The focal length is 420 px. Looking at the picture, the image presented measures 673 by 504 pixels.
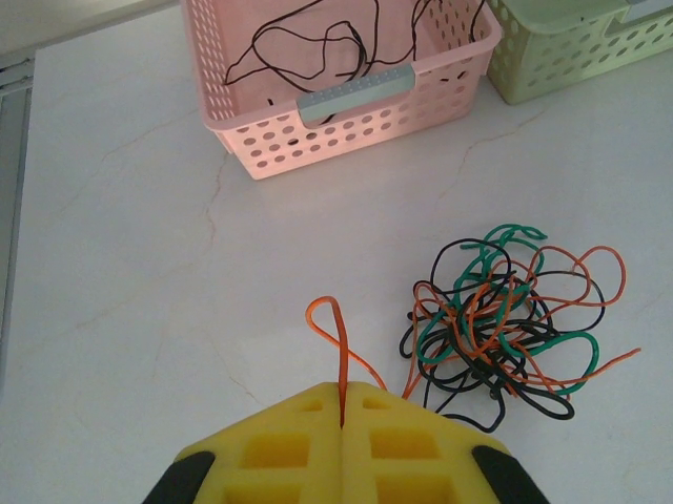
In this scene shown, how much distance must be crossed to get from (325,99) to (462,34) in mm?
135

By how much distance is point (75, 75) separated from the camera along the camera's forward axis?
443 mm

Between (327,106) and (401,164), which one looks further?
(401,164)

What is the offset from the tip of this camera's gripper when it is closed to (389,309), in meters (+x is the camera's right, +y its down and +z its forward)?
(0.036, 0.006, 0.200)

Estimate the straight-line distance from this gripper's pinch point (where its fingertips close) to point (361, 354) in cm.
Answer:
19.5

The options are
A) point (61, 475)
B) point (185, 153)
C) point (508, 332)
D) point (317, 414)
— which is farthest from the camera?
point (185, 153)

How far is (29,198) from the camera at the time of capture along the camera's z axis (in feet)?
1.262

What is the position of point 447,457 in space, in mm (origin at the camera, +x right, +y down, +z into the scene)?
(17, 31, 62)

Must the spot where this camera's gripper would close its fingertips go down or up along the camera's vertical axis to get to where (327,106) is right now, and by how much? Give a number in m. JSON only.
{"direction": "up", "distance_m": 0.130}

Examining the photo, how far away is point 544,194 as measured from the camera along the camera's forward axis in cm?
30.8

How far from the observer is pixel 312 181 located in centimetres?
34.4

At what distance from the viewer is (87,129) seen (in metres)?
0.408

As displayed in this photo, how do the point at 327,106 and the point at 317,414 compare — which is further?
the point at 327,106

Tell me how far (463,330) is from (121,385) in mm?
247

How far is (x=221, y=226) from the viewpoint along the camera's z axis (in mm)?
341

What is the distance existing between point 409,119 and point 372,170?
4.9 centimetres

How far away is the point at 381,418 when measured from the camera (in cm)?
7.4

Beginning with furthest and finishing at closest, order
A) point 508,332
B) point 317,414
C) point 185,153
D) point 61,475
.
point 185,153 → point 61,475 → point 508,332 → point 317,414

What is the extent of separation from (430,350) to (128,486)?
222mm

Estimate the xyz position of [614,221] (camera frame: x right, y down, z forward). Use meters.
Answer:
(0.198, -0.022, 0.292)

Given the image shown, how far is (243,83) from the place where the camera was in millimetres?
391

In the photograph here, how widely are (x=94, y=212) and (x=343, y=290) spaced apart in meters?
0.239

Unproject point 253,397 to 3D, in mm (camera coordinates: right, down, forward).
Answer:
(-57, 101, 284)

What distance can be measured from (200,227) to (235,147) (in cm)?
8.2

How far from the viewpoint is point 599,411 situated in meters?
0.249

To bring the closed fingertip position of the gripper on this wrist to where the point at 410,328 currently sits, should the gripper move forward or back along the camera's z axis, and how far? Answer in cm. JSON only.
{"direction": "forward", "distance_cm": 19.1}
